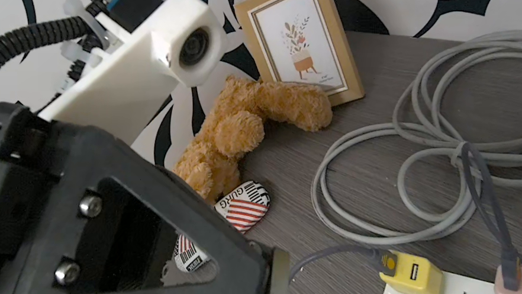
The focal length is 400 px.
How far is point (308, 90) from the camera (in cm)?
58.1
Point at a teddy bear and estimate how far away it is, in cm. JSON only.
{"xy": [248, 102], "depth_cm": 59.8}
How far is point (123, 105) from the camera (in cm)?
18.3
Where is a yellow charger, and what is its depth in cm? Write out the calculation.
Location: (409, 273)
Endpoints: (381, 265), (442, 284)
Apparent span = √((442 − 381)² + (284 − 265)²) = 64 px
Real span ≈ 5.5 cm
Distance from the camera = focal length × real span / apparent span = 400 × 5.5 / 64 = 34.4 cm
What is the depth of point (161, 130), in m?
0.68
